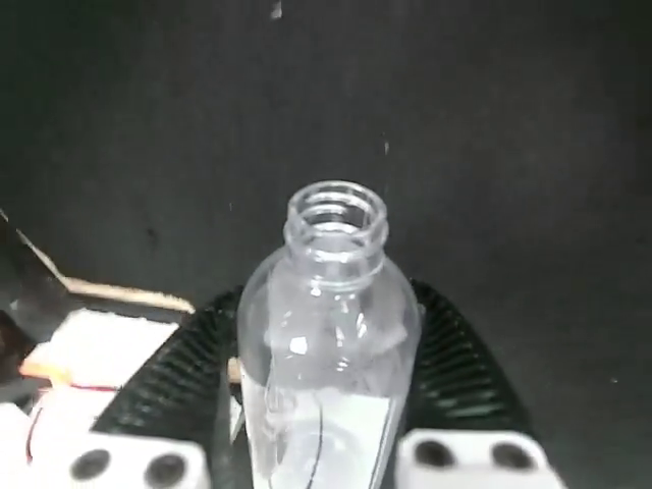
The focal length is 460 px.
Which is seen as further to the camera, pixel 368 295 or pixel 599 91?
pixel 599 91

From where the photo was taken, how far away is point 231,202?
0.574 ft

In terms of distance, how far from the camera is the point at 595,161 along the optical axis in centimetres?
15.2

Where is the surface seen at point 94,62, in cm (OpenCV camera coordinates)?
(-7.4, -5.8, 15.3)

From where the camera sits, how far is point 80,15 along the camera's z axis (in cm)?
14.5

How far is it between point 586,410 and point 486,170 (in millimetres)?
131

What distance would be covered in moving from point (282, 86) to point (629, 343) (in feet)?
0.561

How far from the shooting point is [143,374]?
95 mm

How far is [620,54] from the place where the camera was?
134 millimetres

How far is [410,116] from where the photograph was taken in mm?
151

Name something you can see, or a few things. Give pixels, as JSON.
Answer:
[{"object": "clear bottle", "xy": [332, 305]}]

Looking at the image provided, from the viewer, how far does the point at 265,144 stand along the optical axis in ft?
0.529

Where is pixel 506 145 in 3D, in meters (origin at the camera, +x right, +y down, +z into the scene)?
(0.061, -0.031, 0.152)

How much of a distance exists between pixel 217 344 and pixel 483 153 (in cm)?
10.5

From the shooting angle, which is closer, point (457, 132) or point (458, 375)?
point (458, 375)

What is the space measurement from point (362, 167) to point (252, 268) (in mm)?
63

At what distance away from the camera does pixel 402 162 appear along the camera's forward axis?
0.522 ft

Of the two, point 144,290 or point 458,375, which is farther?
point 144,290
